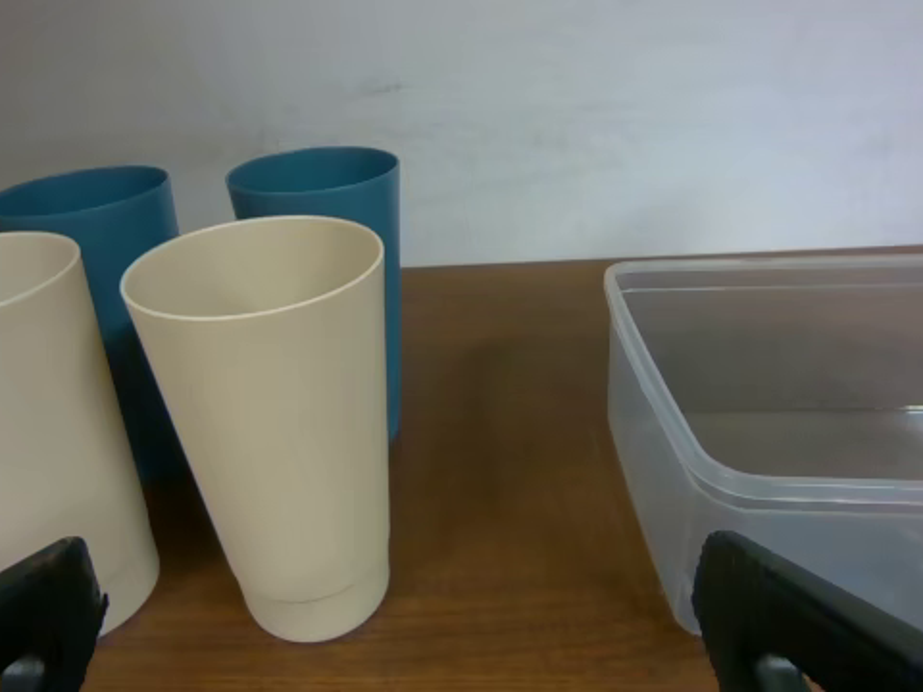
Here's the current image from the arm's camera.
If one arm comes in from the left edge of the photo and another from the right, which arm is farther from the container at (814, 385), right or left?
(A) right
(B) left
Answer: B
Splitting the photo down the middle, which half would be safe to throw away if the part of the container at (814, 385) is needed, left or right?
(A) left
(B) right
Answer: A
